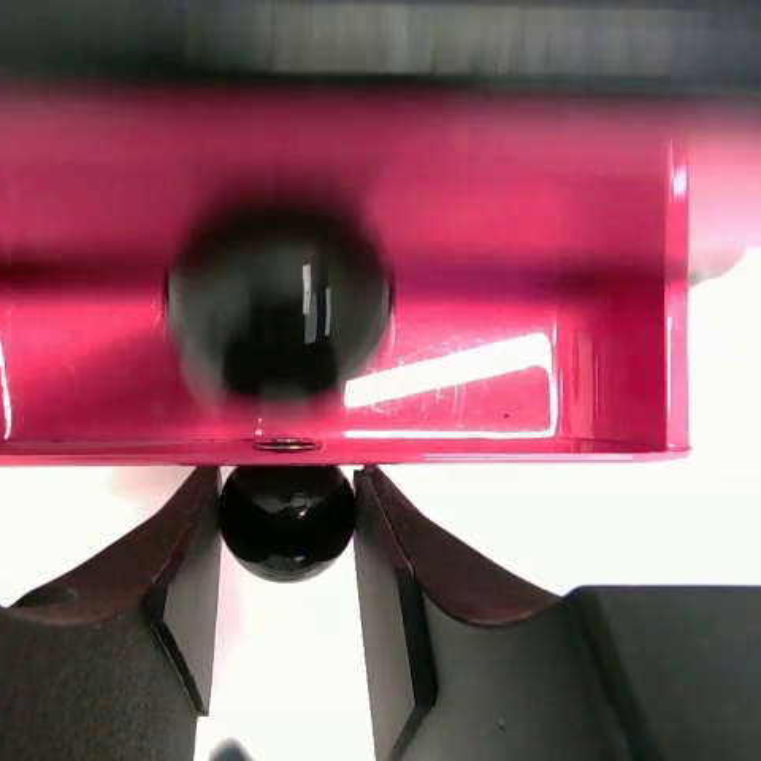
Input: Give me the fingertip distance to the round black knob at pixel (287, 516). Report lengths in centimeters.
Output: Approx. 2.9 centimetres
